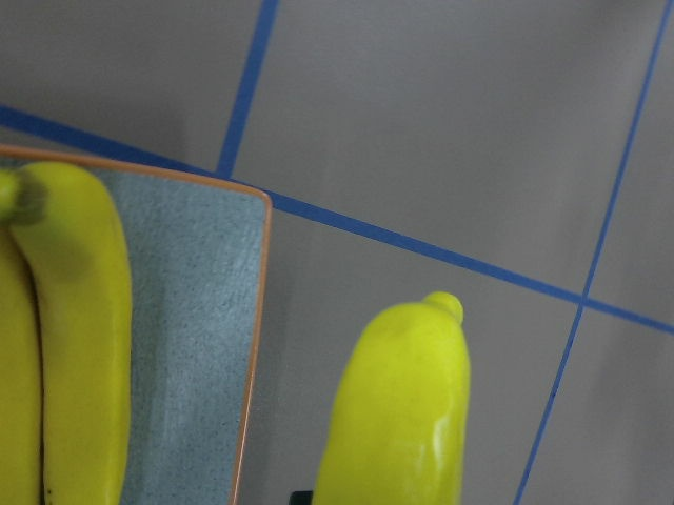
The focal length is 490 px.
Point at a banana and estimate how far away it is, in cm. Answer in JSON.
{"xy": [396, 433], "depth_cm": 11.3}
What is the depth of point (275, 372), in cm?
34.5
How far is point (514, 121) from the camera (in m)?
0.42
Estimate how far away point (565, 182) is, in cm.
46.4
